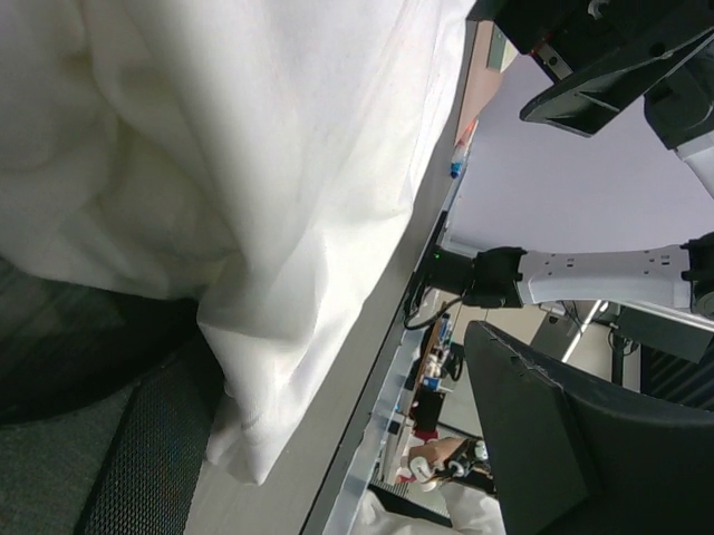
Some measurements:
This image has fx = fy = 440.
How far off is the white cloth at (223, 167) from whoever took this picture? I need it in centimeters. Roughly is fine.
That's 8 centimeters.
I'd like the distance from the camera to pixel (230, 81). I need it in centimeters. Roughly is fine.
About 7 centimeters from the camera.
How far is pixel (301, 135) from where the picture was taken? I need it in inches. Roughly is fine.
Its depth is about 4 inches.
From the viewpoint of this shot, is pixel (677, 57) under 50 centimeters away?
yes
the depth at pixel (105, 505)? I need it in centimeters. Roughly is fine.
Somewhere near 8 centimeters.
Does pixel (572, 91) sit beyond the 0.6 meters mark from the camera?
no
